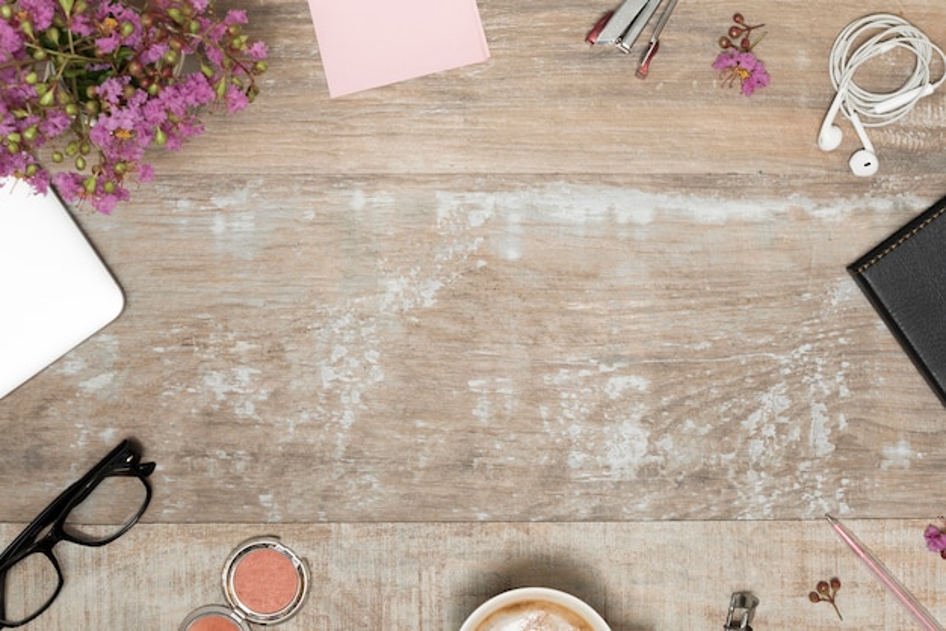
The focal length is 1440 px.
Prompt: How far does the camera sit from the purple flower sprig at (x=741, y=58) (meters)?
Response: 0.82 metres

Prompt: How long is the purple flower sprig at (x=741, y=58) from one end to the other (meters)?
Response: 0.05 metres

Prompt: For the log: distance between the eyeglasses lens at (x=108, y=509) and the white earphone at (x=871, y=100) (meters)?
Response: 0.50 metres

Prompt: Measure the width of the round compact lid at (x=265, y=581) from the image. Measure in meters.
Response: 0.05 metres

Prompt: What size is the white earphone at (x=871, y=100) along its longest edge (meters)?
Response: 0.09 metres

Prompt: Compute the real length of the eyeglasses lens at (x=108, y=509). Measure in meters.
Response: 0.05 metres

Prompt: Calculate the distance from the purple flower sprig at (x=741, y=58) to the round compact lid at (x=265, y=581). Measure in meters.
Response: 0.40 metres

